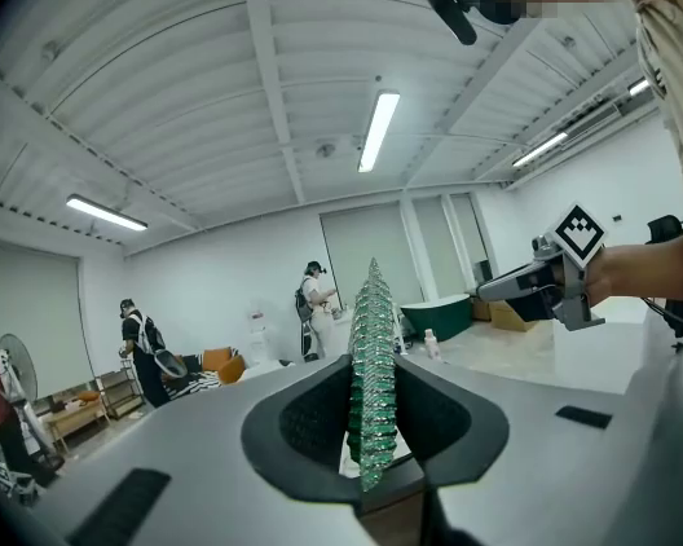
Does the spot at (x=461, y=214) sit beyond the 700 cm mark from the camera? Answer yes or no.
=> No.
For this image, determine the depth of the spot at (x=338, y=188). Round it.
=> 324 cm.
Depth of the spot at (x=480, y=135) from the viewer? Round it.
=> 202 cm.
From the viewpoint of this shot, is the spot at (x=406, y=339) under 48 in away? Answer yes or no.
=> No.
